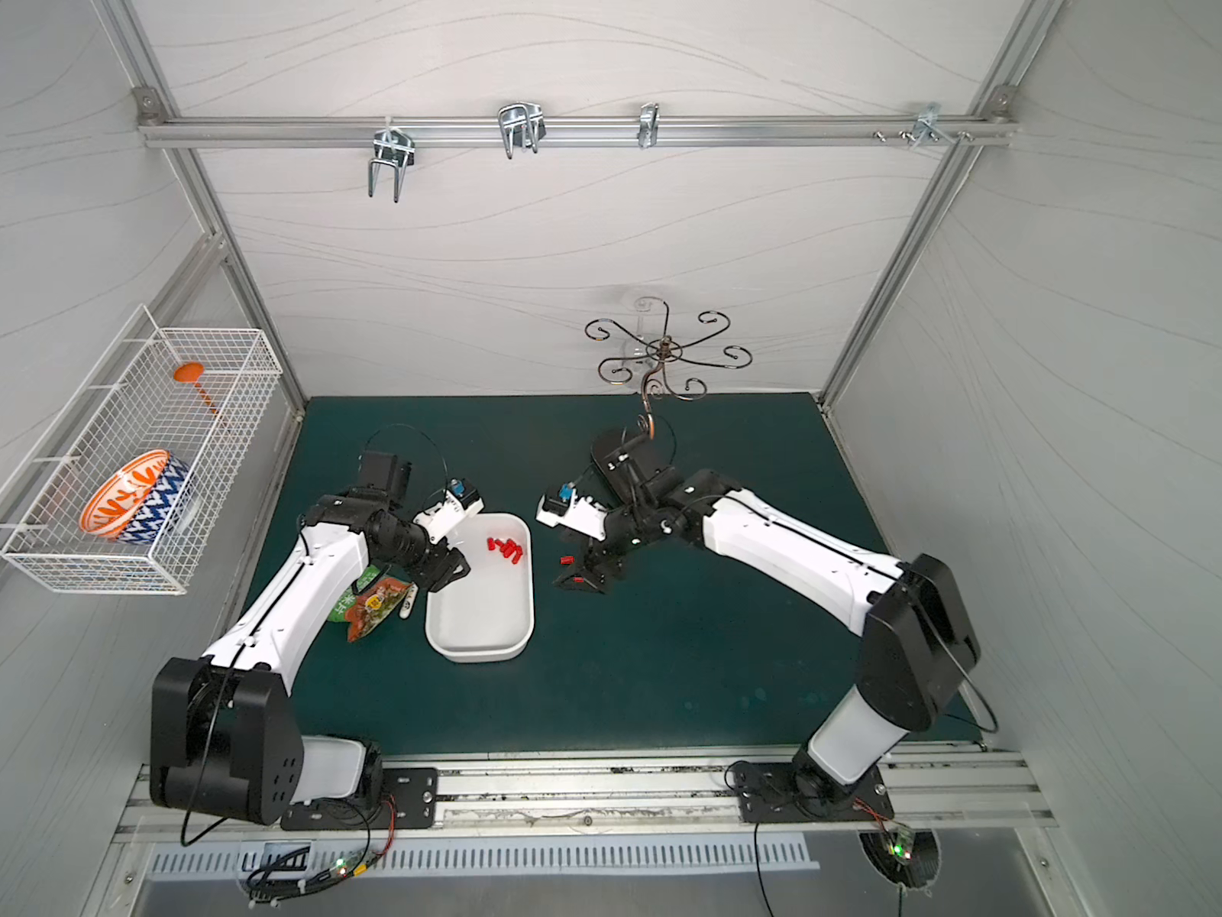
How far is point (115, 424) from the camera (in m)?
0.694
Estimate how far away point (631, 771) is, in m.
0.784
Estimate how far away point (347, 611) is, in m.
0.864
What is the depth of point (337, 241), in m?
0.972
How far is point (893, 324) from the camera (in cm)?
107.2
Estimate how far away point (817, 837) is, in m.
0.727
